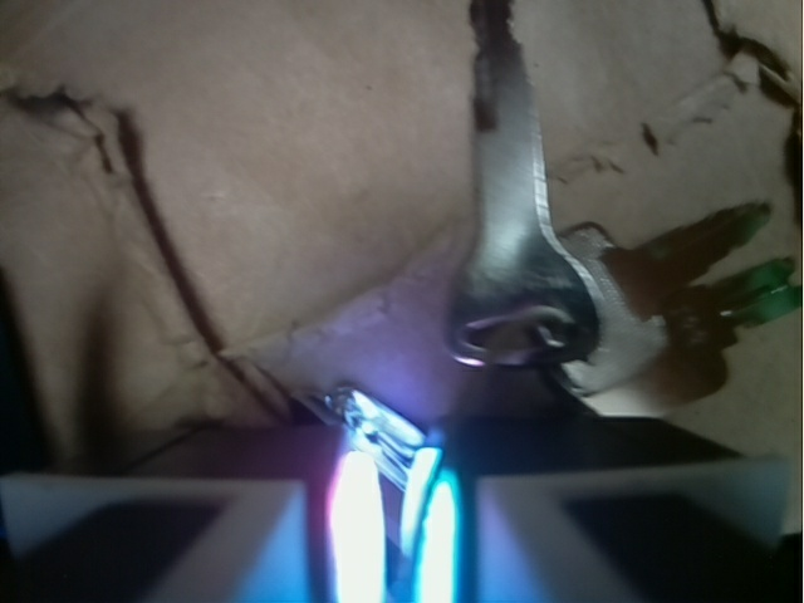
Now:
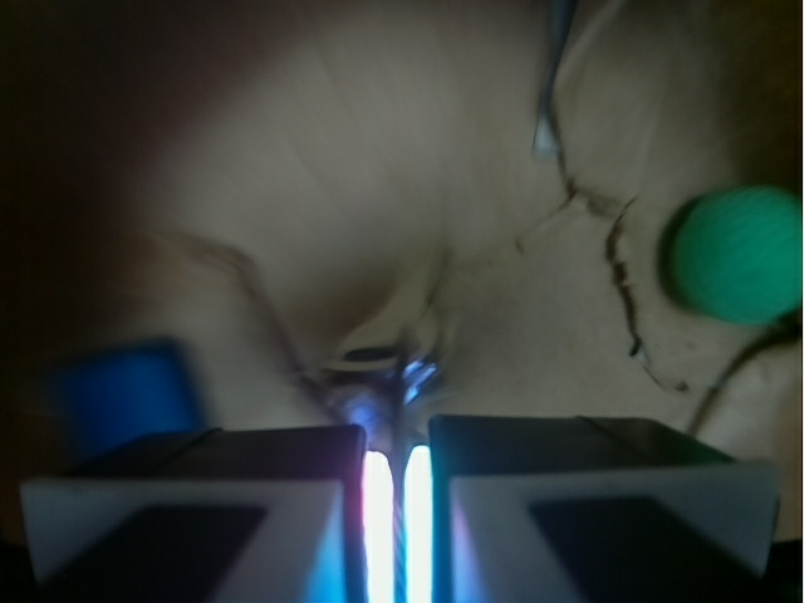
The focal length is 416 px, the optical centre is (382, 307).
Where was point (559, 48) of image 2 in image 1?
out of view
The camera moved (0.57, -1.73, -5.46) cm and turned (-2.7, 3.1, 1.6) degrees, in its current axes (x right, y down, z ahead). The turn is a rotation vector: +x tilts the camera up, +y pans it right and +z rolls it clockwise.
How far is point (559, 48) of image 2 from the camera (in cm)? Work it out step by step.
Same point in image 1: out of view, so can't triangulate
Depth by eye ≈ 10.5 cm
